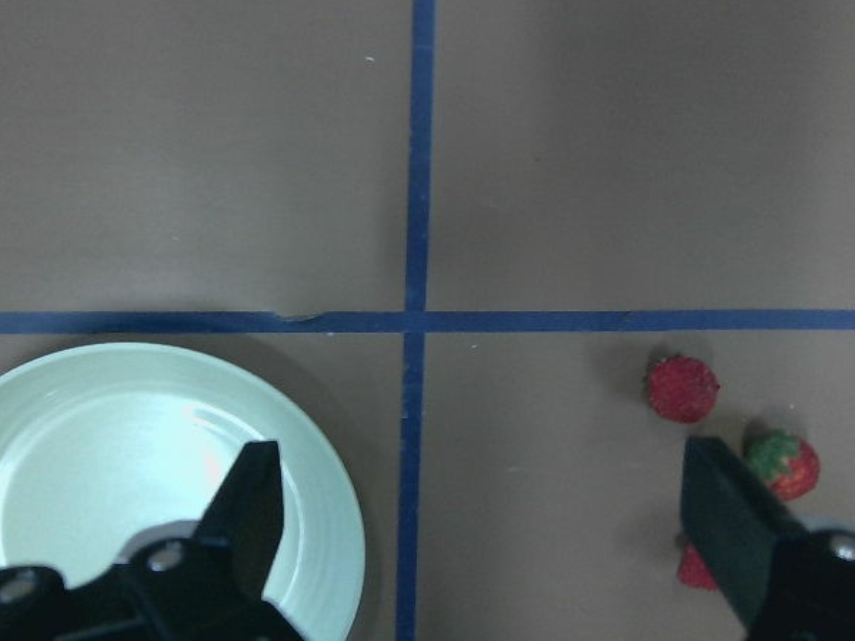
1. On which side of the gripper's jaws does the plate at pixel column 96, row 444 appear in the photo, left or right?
left
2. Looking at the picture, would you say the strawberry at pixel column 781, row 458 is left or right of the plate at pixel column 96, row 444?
right
